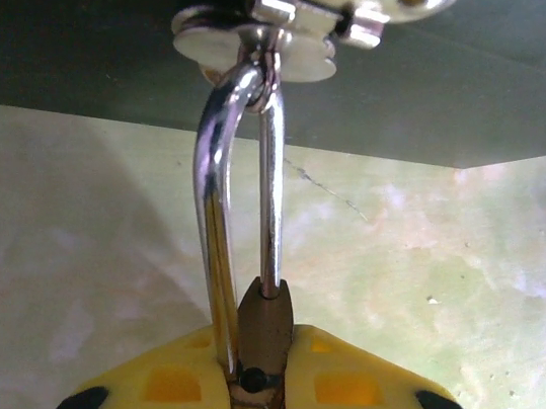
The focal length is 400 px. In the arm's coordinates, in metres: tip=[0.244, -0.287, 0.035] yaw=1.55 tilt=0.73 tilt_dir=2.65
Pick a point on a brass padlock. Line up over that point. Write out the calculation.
Brass padlock: pixel (264, 326)
Spot straight below the gripper: (258, 323)
Offset right in the image ≈ -0.003 m
Offset up in the image ≈ 0.002 m
Image right, in the arm's axes = (cos(yaw), sin(yaw)) = (cos(1.55), sin(1.55)) = (0.021, 1.000)
Image up, in the arm's axes = (-sin(yaw), cos(yaw)) = (-1.000, 0.021)
Move = offset right · image right + offset up · image up = -0.003 · (0.021, 1.000) + 0.002 · (-1.000, 0.021) = (-0.002, -0.003) m
Goal = tip + move = (0.244, -0.287) + (-0.002, -0.003) = (0.242, -0.290) m
Distance to move = √((-0.002)² + (-0.003)²) = 0.004 m
Already lined up (within 0.02 m)? 0.004 < 0.02, so yes
